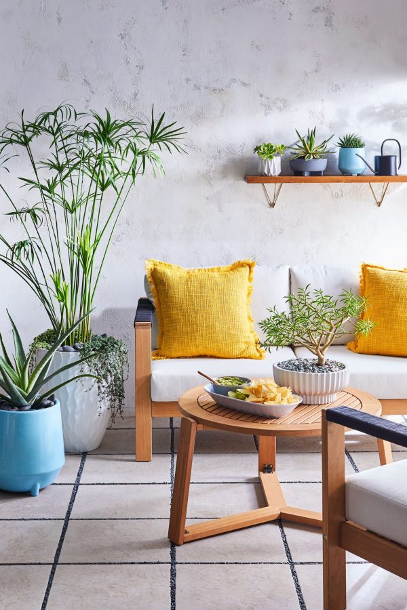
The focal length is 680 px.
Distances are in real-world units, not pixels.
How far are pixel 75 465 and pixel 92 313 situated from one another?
3.32 feet

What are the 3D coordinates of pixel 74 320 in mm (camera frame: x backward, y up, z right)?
(-3631, -81, -686)

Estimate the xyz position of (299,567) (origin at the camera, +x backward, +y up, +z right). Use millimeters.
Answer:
(-2189, -846, 309)

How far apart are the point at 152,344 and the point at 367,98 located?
5.94 feet

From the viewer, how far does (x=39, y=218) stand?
3.70 meters

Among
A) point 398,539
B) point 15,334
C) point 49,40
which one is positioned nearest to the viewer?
point 398,539

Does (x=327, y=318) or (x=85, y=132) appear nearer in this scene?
(x=327, y=318)

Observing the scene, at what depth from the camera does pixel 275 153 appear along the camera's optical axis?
3.69 meters

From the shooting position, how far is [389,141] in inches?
151

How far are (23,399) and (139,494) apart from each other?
61cm

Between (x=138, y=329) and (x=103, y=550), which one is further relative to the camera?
(x=138, y=329)

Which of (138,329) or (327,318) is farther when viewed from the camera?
(138,329)

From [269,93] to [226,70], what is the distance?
0.27 m

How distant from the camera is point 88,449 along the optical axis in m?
3.26

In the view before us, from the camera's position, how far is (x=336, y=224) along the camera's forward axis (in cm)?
387

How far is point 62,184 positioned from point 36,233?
0.52 metres

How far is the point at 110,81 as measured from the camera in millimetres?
3684

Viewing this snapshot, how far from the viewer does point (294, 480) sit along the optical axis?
2.90 meters

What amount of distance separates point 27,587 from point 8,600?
0.26ft

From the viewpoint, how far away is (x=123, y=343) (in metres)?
3.66

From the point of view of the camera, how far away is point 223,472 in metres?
3.01

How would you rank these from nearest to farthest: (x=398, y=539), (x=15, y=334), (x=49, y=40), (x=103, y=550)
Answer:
(x=398, y=539)
(x=103, y=550)
(x=15, y=334)
(x=49, y=40)

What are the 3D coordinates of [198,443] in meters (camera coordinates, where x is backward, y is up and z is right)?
(-3.37, -0.69, -0.03)
